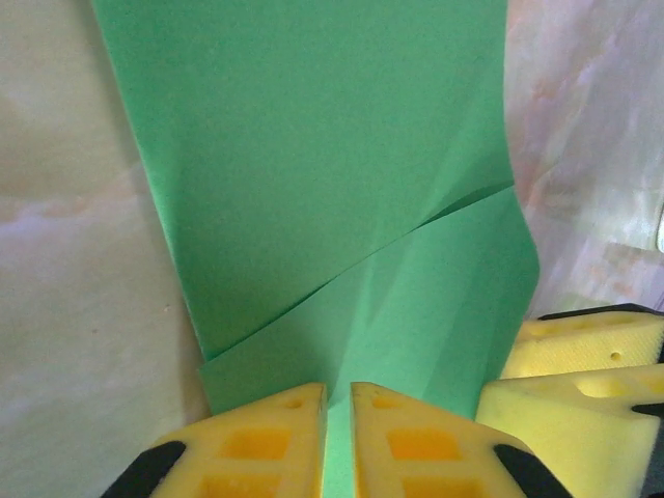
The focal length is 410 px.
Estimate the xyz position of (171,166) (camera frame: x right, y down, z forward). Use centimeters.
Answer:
(-2.3, -1.2, 5.9)

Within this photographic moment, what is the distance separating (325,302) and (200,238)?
0.105 feet

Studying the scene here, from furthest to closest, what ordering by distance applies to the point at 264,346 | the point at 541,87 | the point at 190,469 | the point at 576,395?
the point at 541,87 > the point at 576,395 > the point at 264,346 > the point at 190,469

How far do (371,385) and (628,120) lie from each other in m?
0.196

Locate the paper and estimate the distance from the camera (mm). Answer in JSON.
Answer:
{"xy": [311, 156], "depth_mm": 75}

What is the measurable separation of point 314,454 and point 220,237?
38 millimetres

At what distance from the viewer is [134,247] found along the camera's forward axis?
0.191 feet

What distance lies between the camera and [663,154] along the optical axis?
258 mm

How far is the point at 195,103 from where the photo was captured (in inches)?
2.32

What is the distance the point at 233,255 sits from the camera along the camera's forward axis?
0.070 metres

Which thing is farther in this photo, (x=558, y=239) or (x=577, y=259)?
(x=577, y=259)

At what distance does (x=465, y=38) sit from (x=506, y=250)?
0.236 feet

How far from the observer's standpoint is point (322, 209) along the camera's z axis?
8.0 centimetres

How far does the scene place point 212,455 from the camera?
6.1 centimetres

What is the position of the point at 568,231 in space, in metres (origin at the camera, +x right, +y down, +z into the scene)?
(0.103, -0.007, 0.177)

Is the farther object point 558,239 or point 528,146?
point 558,239

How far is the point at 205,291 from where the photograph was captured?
0.068 meters

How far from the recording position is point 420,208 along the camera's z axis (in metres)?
0.100
